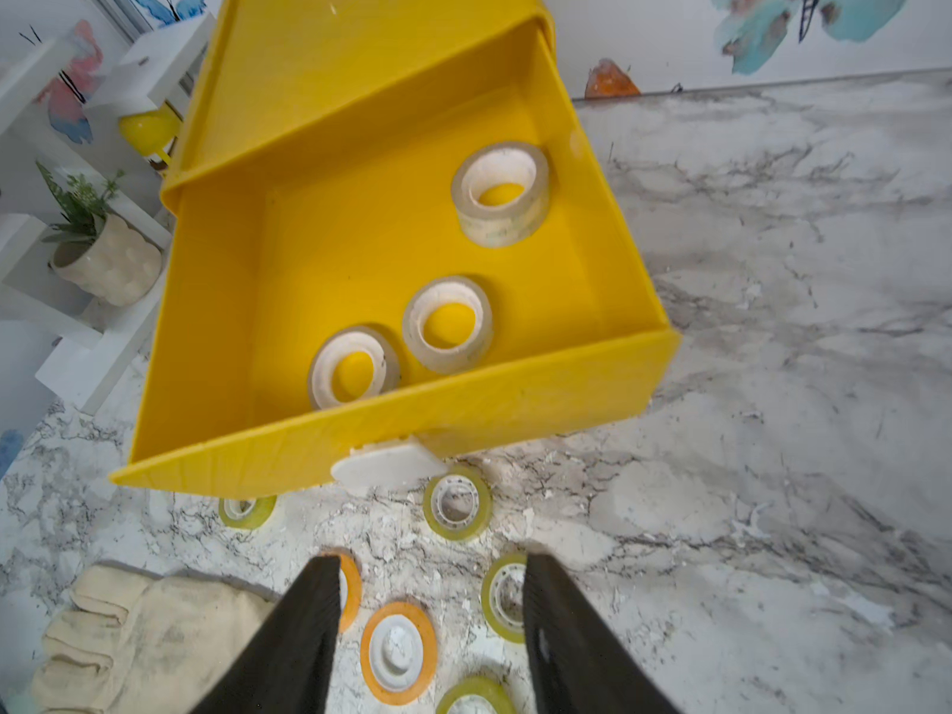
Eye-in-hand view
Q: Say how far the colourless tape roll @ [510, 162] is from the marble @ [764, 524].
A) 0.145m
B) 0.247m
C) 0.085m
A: B
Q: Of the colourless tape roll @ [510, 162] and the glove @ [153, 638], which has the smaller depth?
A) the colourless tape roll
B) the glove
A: A
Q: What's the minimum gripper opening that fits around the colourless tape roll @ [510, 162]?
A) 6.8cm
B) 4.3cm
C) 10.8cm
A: B
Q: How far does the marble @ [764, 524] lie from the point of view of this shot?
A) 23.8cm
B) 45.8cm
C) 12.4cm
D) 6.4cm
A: A
